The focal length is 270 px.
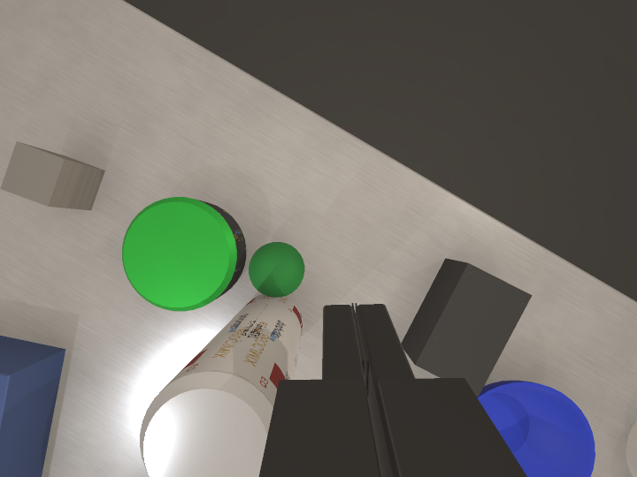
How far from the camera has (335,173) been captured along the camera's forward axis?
225 mm

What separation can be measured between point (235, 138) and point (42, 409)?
27.5 centimetres

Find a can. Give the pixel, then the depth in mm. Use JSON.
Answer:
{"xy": [224, 397], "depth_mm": 94}

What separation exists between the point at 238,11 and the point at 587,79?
4.566ft

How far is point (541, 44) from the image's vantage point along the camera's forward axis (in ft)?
3.393

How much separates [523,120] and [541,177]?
0.233 meters

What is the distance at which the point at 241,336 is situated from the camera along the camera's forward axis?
0.425ft

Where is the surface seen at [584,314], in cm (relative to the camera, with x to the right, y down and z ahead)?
(22.8, 6.6, 22.8)

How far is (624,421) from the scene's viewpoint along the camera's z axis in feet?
0.755

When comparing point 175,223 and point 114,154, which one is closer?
point 175,223

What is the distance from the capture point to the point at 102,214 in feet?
0.742

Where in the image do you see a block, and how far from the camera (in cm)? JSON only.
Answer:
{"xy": [464, 323], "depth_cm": 19.3}

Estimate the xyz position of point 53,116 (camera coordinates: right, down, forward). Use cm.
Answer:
(-22.4, -10.4, 22.4)

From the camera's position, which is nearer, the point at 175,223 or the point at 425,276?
the point at 175,223

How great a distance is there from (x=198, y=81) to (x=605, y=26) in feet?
5.314

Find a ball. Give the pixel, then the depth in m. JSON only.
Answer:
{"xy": [276, 269], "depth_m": 0.184}

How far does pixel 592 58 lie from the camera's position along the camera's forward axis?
1035 mm

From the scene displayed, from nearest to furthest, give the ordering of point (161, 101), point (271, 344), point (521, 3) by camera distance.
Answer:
1. point (271, 344)
2. point (161, 101)
3. point (521, 3)

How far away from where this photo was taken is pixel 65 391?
0.230 meters

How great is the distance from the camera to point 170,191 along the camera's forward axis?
0.740ft

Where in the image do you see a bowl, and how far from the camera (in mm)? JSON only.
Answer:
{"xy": [541, 428], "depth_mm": 222}
